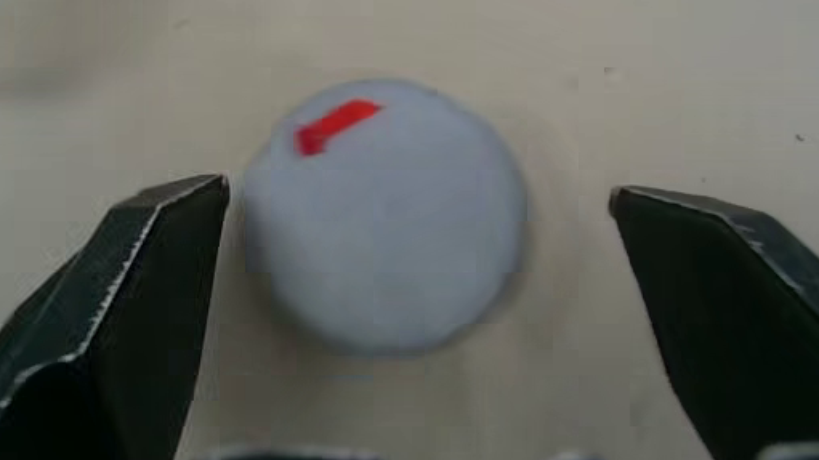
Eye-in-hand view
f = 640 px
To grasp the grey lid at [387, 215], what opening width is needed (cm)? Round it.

5

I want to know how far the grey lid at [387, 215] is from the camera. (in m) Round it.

0.09

